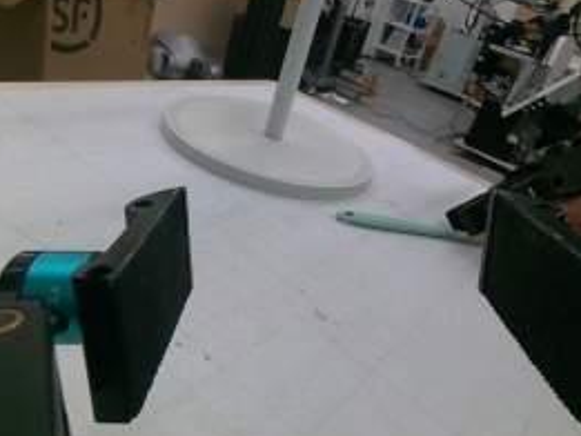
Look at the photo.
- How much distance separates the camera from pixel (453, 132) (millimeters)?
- Measured from the camera, pixel (453, 132) is 3446 millimeters away.
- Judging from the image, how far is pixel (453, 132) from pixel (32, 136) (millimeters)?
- The distance of pixel (453, 132) from pixel (32, 136) is about 3425 millimeters.
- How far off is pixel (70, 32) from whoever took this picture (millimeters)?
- The scene depth at pixel (70, 32) is 1635 millimeters.
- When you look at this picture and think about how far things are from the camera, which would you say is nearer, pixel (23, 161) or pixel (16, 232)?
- Between pixel (23, 161) and pixel (16, 232), the one that comes first in depth is pixel (16, 232).
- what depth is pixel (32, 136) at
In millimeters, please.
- Measured from the camera, pixel (32, 136) is 352 millimeters away.
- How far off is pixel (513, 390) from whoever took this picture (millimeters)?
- The distance from the camera to pixel (513, 390) comes out to 260 millimeters.
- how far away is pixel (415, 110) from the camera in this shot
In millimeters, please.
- The picture puts pixel (415, 110) at a depth of 3737 millimeters.
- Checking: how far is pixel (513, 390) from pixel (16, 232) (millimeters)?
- Pixel (16, 232) lies at a distance from pixel (513, 390) of about 277 millimeters.
